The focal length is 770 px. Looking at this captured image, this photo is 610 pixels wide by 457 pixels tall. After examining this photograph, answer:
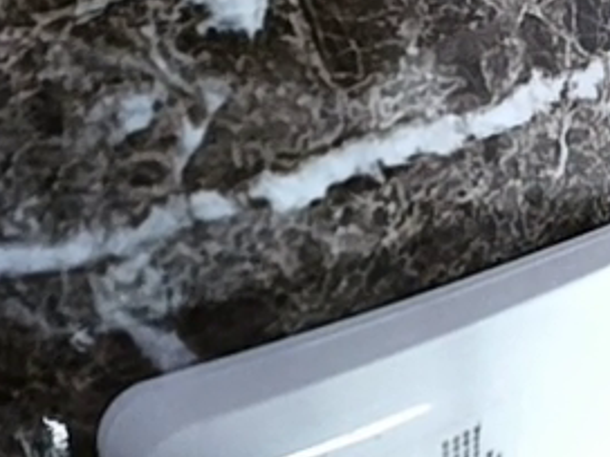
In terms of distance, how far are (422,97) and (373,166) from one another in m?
0.01

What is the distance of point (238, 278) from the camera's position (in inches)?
3.95

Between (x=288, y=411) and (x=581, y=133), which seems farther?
(x=581, y=133)

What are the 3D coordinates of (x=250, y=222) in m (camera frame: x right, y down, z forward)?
(-0.007, -0.001, 0.100)

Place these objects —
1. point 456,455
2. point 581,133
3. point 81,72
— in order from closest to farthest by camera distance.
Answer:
point 81,72, point 456,455, point 581,133

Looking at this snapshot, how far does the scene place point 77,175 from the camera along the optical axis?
85 mm

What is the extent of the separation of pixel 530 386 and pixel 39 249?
0.07 metres

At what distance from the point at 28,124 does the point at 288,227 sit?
0.04m

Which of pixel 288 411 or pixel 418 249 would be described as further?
pixel 418 249

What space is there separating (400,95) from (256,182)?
27 millimetres

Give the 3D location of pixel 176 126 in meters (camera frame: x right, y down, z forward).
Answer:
(-0.016, -0.012, 0.092)

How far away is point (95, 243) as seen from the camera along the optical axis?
3.47 inches

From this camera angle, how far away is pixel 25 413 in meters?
0.09

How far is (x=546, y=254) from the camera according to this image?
12.6 cm

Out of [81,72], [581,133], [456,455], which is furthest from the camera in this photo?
[581,133]

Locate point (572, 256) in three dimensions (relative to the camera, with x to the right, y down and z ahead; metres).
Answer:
(0.046, 0.005, 0.126)

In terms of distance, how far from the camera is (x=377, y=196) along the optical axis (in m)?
0.11

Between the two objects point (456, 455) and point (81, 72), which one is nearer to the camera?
point (81, 72)

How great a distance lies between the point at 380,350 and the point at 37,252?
4.5cm

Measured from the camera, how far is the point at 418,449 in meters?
0.10

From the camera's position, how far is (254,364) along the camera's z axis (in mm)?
95

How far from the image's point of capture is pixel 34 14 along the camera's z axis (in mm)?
79

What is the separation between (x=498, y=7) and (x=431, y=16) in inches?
0.64
